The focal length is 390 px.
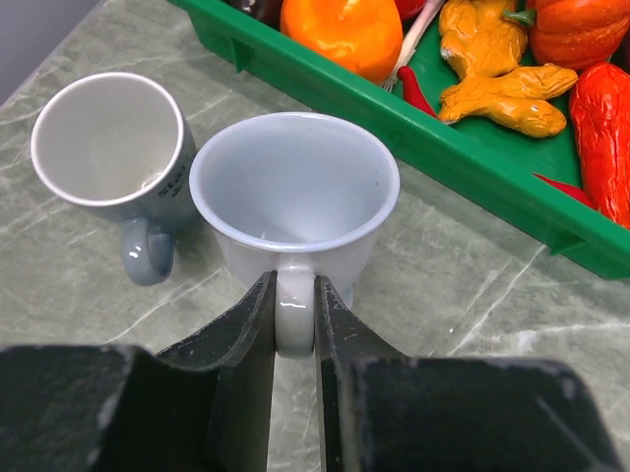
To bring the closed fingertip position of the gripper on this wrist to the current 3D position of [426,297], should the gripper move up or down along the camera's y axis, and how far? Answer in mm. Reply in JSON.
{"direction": "down", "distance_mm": 20}

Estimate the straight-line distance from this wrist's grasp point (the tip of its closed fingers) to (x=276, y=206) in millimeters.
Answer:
55

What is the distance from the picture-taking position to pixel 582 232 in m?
0.206

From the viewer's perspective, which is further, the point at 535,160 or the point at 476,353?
the point at 535,160

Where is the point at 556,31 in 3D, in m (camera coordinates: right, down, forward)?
(0.158, -0.134, 0.247)

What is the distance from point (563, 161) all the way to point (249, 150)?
0.234 metres

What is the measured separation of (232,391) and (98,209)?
14.0 centimetres

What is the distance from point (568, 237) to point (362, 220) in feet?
0.479

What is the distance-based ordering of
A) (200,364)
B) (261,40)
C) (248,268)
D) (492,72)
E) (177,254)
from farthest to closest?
(492,72) → (177,254) → (261,40) → (248,268) → (200,364)

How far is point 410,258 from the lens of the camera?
255mm

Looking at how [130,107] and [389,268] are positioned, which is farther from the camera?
[389,268]

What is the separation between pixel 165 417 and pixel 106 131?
0.196 metres

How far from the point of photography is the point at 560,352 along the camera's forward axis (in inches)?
9.50

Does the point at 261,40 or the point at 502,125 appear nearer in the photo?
the point at 261,40

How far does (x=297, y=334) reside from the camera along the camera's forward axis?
128 mm

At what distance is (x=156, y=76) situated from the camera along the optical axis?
28.7 cm

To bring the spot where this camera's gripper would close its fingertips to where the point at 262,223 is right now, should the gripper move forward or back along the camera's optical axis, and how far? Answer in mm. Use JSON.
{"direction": "forward", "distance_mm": 39}

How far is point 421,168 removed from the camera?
10.52 inches

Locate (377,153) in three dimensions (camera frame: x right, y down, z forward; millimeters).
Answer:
(27, -35, 160)

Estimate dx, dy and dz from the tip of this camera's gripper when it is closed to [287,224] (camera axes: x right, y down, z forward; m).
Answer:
(-0.007, -0.025, 0.046)

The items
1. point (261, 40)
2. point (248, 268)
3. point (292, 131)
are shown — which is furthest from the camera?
point (261, 40)

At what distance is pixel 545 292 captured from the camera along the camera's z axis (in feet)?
0.826

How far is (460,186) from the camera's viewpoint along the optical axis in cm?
25.9

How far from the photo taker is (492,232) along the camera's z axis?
262mm

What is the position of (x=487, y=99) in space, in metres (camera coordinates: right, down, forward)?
(0.120, -0.096, 0.264)

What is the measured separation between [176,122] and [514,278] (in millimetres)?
226

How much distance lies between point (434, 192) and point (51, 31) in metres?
0.323
